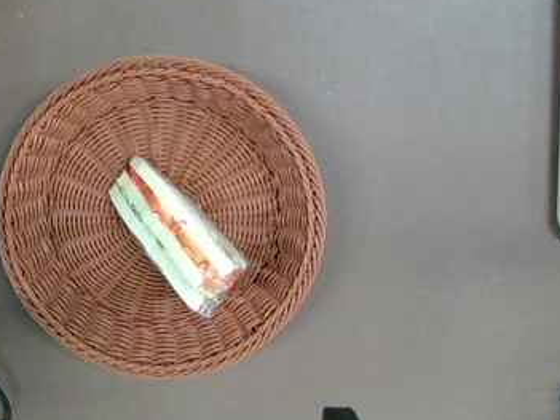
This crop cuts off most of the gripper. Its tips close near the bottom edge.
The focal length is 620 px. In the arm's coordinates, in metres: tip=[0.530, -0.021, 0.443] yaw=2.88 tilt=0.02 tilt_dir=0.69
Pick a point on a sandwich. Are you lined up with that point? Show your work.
Sandwich: pixel (176, 237)
Going straight down, the gripper lands at: (180, 199)
Error right in the picture ≈ -0.003 m
Error up in the picture ≈ -0.029 m
Picture right, in the arm's axes = (cos(yaw), sin(yaw)) = (cos(2.88), sin(2.88)) = (-0.966, 0.259)
Picture up, in the arm's axes = (-sin(yaw), cos(yaw)) = (-0.259, -0.966)
Move = error right * picture right + error up * picture up = -0.003 * (-0.966, 0.259) + (-0.029) * (-0.259, -0.966) = (0.010, 0.027) m
Target = tip + move = (0.530, -0.021) + (0.010, 0.027) = (0.540, 0.006) m
Distance to move = sqrt(0.010^2 + 0.027^2) = 0.029 m
Lined up (within 0.02 m)? 0.029 >= 0.02, so no
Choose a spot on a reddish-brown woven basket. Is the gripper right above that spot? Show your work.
Reddish-brown woven basket: pixel (75, 259)
Going straight down, the gripper lands at: (180, 199)
Error right in the picture ≈ -0.103 m
Error up in the picture ≈ -0.068 m
Picture right, in the arm's axes = (cos(yaw), sin(yaw)) = (cos(2.88), sin(2.88)) = (-0.966, 0.259)
Picture up, in the arm's axes = (-sin(yaw), cos(yaw)) = (-0.259, -0.966)
Move = error right * picture right + error up * picture up = -0.103 * (-0.966, 0.259) + (-0.068) * (-0.259, -0.966) = (0.117, 0.039) m
Target = tip + move = (0.530, -0.021) + (0.117, 0.039) = (0.647, 0.018) m
Distance to move = sqrt(0.117^2 + 0.039^2) = 0.123 m
Lined up (within 0.02 m)? 0.123 >= 0.02, so no
